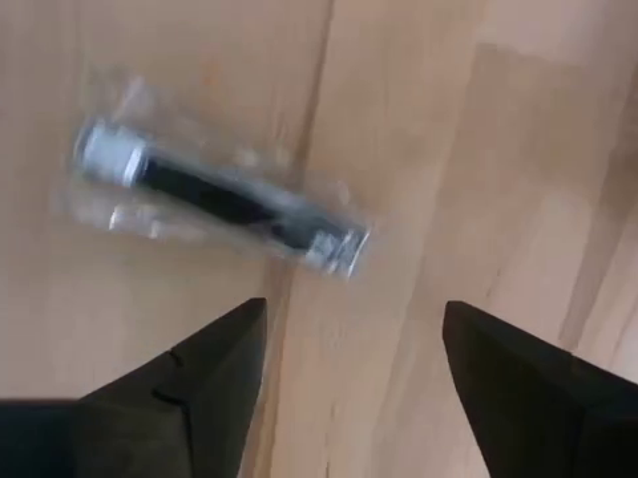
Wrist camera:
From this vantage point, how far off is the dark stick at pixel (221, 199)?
4.4 inches.
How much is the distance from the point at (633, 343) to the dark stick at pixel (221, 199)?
7.7 inches.
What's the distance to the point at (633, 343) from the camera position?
7.6 inches.
